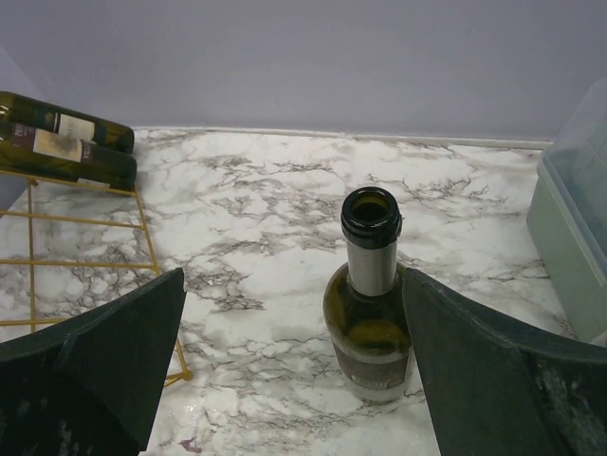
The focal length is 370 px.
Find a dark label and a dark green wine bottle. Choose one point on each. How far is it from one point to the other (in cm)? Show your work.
Dark label: at (386, 375), depth ≈ 28.6 cm
Dark green wine bottle: at (30, 151), depth ≈ 51.3 cm
Gap in the image plane ≈ 49.9 cm
Depth gap = 51.3 − 28.6 = 22.7 cm
Distance = √(gap in the image plane² + depth gap²) = √(49.9² + 22.7²) = 54.8 cm
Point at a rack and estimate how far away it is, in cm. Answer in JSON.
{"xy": [32, 322], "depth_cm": 48.9}
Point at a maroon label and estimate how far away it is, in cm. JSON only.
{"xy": [22, 135], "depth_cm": 50.5}
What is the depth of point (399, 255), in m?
0.492
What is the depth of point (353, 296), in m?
0.238
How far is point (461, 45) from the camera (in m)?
0.492
